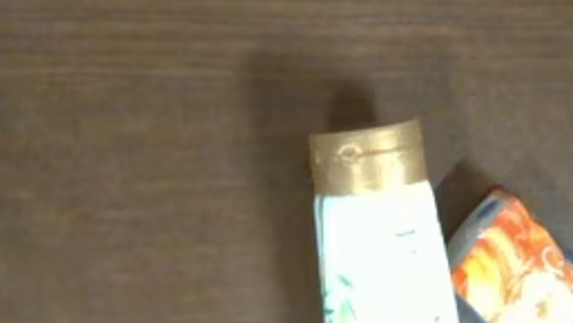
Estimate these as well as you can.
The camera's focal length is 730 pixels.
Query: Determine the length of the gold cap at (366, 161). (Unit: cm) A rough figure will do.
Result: 4cm
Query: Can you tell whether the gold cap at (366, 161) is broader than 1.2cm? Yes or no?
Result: yes
